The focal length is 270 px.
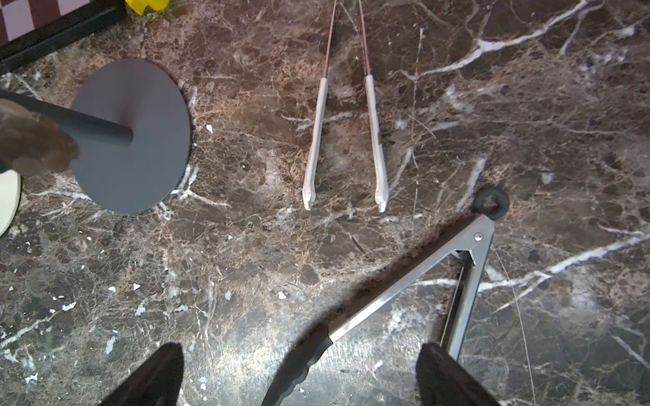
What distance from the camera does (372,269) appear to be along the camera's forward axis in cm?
23.4

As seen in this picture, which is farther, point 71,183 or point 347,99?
point 71,183

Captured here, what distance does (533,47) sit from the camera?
0.725ft

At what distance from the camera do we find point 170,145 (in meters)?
0.244

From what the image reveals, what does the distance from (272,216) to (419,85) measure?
15.9cm

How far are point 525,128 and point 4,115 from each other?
31.4cm

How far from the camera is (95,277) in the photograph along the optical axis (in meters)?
0.258

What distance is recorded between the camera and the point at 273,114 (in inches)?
9.41

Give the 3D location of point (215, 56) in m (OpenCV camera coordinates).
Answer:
(-0.102, -0.127, 0.242)

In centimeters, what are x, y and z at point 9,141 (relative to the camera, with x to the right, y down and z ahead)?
(-14.0, -2.6, 10.6)

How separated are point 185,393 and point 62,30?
0.350 m

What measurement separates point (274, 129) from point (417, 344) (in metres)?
0.207

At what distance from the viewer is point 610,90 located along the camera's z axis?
0.713ft

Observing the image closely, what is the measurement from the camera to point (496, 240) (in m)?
0.226

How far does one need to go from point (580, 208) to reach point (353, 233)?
16.5 centimetres

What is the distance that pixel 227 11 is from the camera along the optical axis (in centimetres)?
24.1

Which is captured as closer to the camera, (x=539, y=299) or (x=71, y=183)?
(x=539, y=299)

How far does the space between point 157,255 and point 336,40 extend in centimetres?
24.9

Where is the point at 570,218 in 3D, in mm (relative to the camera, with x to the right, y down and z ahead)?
(180, 10, 221)

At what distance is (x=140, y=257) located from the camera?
0.829 ft
